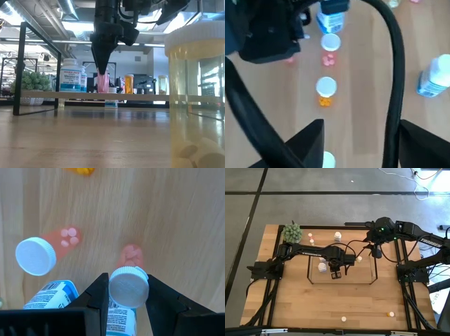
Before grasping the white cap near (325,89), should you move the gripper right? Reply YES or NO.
NO.
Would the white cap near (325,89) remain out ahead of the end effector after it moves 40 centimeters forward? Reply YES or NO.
NO.
